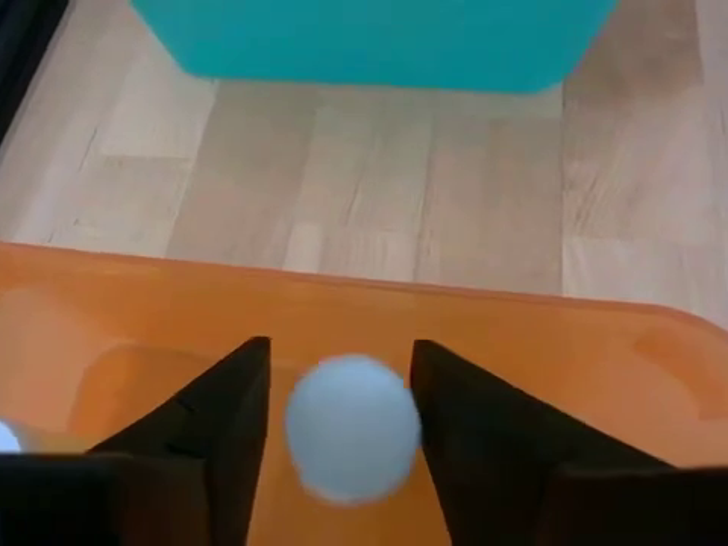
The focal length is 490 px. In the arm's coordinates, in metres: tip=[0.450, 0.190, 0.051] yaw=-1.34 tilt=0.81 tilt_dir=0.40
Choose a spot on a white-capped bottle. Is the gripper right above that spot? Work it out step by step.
White-capped bottle: at (352, 426)
Spot straight below the gripper: (344, 363)
Gap right in the image ≈ 0.003 m
Gap up in the image ≈ -0.015 m
Image right, in the arm's axes = (cos(yaw), sin(yaw)) = (cos(-1.34), sin(-1.34)) = (0.229, -0.973)
Image up, in the arm's axes = (-sin(yaw), cos(yaw)) = (0.973, 0.229)
Move = gap right × image right + gap up × image up = 0.003 × (0.229, -0.973) + (-0.015) × (0.973, 0.229) = (-0.014, -0.006) m
Target = tip + move = (0.450, 0.190) + (-0.014, -0.006) = (0.436, 0.184) m
Length of the move = √((-0.014)² + (-0.006)²) = 0.015 m
Lined up (within 0.02 m)? 0.015 < 0.02, so yes
